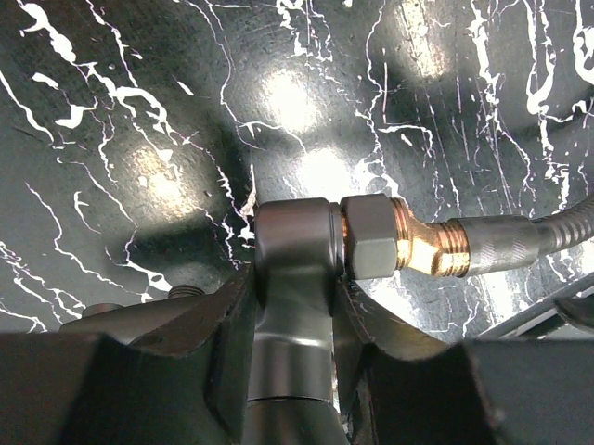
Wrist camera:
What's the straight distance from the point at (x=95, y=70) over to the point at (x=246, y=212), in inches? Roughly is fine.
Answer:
4 in
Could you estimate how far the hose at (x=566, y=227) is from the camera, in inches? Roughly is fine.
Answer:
5 in
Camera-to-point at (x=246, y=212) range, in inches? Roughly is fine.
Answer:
9 in
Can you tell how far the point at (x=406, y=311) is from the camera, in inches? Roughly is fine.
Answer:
12 in
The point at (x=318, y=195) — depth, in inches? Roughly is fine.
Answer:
9 in
